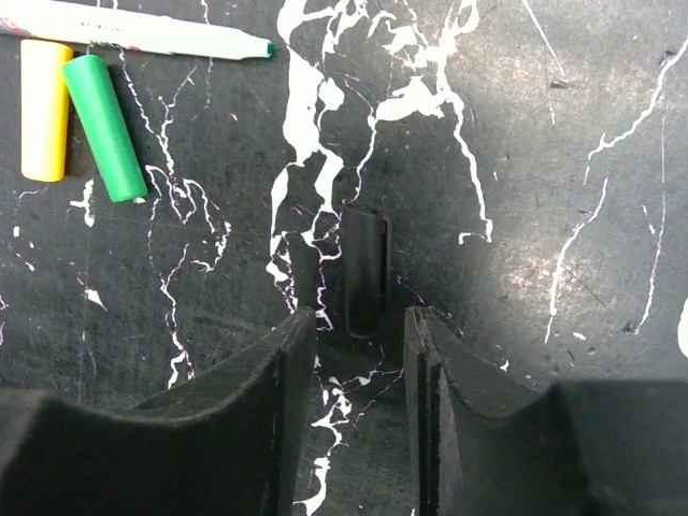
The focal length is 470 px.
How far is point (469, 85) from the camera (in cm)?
13.1
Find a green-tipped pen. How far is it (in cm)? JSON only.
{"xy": [134, 32], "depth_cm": 13.1}
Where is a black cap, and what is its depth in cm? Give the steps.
Pixel: (364, 270)
Edge pixels: (344, 271), (389, 271)
Size in pixels = 389 - 344 = 45 px
True size ~ 1.4 cm
Depth = focal length * true size / size in pixels = 470 * 1.4 / 45 = 14.6 cm
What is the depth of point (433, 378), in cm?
9.0
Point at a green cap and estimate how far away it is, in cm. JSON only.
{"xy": [106, 128], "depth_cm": 13.8}
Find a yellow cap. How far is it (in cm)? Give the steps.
Pixel: (44, 108)
Edge pixels: (46, 41), (46, 181)
Size in pixels = 181 - 41 = 140 px
True size ~ 4.1 cm
Depth = focal length * true size / size in pixels = 470 * 4.1 / 140 = 13.8 cm
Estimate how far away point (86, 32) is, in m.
0.133
